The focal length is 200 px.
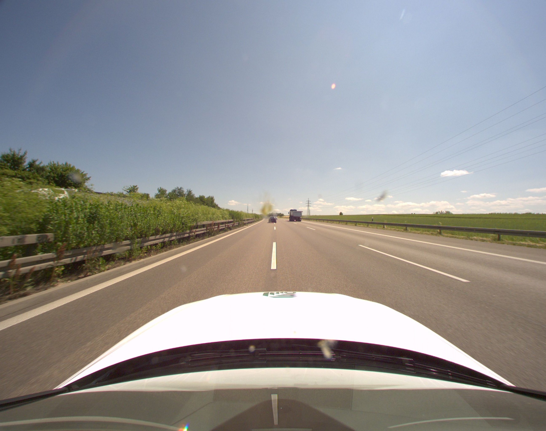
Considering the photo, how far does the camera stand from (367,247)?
32.3 feet

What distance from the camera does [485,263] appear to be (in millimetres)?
6392

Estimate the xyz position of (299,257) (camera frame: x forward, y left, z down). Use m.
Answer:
(7.72, -0.85, 1.61)

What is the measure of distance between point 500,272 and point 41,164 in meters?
44.8

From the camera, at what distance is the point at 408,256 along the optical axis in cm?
759

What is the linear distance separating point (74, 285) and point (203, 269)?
2.79 m

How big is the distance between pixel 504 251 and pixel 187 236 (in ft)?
47.9

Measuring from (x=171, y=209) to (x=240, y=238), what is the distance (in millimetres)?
5504

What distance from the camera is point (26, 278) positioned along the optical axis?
171 inches

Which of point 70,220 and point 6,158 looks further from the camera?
point 6,158

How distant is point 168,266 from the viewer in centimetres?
654

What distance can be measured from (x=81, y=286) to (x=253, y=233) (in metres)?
15.0

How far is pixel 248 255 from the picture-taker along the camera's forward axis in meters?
8.25

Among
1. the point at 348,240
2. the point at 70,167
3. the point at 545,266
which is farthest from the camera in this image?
the point at 70,167

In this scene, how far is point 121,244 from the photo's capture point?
643cm

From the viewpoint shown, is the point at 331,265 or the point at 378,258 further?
the point at 378,258

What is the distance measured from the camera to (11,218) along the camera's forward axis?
4079mm

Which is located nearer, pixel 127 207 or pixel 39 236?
pixel 39 236

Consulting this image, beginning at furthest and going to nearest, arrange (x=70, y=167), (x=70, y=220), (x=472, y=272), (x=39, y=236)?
(x=70, y=167)
(x=472, y=272)
(x=70, y=220)
(x=39, y=236)

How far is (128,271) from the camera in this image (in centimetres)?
594

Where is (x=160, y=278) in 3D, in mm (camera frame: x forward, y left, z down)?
(5326, 3038, 1643)

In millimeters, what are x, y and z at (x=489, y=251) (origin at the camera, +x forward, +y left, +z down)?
(8426, -8761, 1529)

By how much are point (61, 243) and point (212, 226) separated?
9704 millimetres
